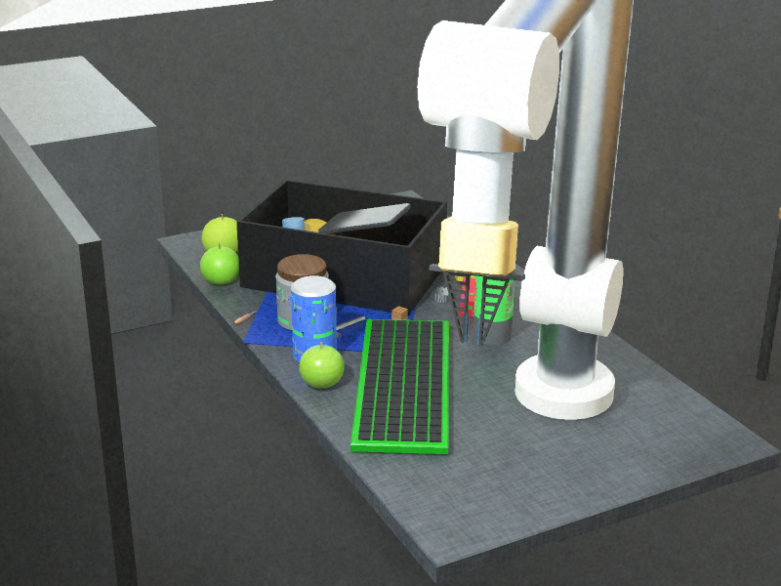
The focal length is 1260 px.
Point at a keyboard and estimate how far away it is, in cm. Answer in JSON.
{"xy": [403, 388], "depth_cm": 180.9}
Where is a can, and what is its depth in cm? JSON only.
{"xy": [312, 313], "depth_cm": 184.7}
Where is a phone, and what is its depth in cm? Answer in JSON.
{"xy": [365, 219], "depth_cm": 209.4}
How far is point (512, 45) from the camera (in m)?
1.247
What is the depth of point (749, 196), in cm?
424.9
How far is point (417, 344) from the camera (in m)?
1.919
